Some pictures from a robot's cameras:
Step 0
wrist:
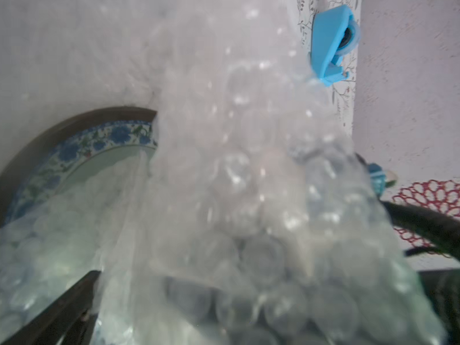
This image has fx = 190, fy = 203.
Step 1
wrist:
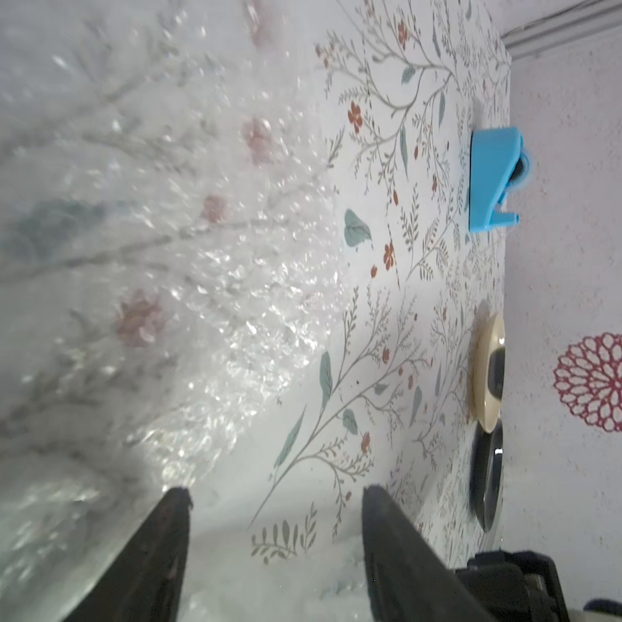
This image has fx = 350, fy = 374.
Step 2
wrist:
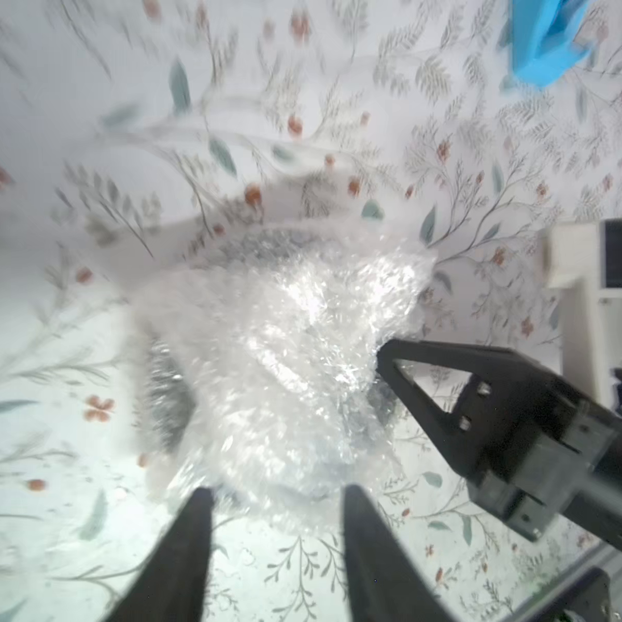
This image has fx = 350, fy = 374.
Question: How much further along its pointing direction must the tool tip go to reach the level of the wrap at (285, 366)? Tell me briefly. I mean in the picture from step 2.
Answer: About 0.080 m along the axis.

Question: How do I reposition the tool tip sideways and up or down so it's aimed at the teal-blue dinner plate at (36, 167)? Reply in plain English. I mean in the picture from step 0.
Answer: Needs 0.087 m left and 0.044 m up to point at the teal-blue dinner plate at (36, 167).

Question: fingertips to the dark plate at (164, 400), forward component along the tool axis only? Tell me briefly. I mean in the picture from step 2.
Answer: 0.077 m forward.

